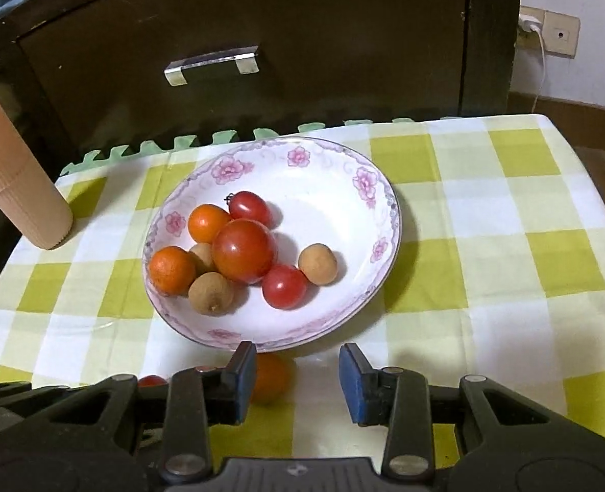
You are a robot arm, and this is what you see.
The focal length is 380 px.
Q1. Tell me the distance between the camera and pixel (86, 96).
Options: 56 centimetres | 36 centimetres | 23 centimetres | 86 centimetres
A1. 36 centimetres

Q2. Based on this photo, what's the distance between pixel (128, 62) and pixel (153, 68)? No need to be exact.
A2. 3 centimetres.

Q3. Looking at this photo, is pixel (153, 68) or pixel (188, 261) farther from where the picture was taken?
Options: pixel (188, 261) | pixel (153, 68)
A3. pixel (153, 68)

